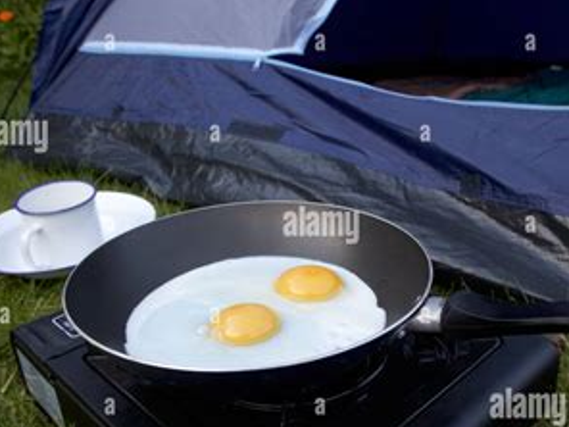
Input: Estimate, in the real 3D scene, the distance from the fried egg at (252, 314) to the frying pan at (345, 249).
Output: 4.4 in
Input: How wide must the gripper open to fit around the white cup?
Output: 3.5 in
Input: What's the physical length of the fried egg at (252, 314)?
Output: 7.0 in
